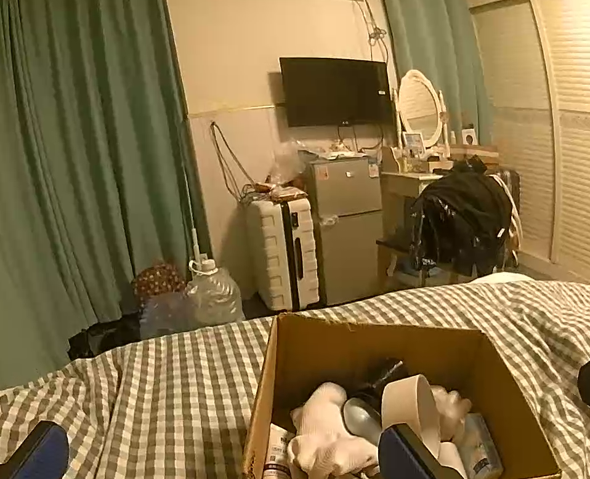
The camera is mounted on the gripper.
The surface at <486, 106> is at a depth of 102.7 in.
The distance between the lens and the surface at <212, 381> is 16.5 in.
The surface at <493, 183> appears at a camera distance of 53.7 in.
